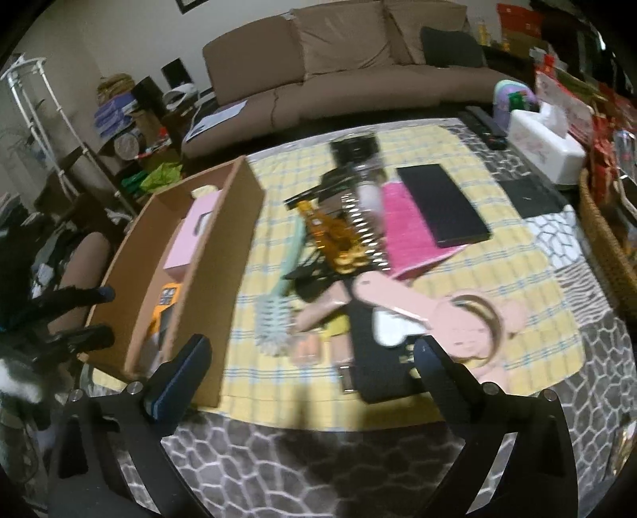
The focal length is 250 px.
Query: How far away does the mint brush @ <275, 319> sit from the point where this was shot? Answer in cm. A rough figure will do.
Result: 25 cm
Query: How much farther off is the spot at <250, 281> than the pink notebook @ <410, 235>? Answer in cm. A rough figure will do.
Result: 5 cm
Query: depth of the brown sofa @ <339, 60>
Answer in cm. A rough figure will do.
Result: 100 cm
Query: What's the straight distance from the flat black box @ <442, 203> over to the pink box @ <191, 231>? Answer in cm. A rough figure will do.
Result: 39 cm
